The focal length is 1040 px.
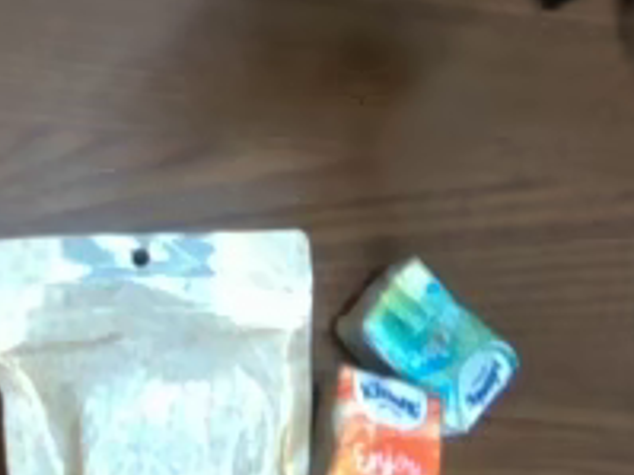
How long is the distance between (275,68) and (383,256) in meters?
0.109

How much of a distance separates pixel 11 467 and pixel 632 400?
34.0 centimetres

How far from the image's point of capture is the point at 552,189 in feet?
1.953

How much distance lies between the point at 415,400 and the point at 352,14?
20.8 centimetres

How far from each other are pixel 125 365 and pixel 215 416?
4.4 centimetres

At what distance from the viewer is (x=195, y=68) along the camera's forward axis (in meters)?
0.513

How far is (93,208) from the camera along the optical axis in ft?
1.545

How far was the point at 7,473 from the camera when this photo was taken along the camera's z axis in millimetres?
400

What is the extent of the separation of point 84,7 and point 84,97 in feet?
0.149

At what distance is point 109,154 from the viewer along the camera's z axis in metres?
0.481

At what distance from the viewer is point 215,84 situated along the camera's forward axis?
51.5 cm

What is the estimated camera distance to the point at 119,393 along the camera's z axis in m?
0.425

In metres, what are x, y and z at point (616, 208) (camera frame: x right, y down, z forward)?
(0.157, -0.014, 0.612)

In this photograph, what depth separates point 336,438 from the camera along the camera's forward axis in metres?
0.454

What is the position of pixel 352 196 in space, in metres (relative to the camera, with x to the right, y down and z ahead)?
(0.015, -0.020, 0.537)

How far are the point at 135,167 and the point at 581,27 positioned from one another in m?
0.283

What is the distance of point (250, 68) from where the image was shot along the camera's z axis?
0.527 m

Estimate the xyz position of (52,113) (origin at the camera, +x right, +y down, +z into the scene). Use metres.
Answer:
(-0.123, -0.058, 0.472)
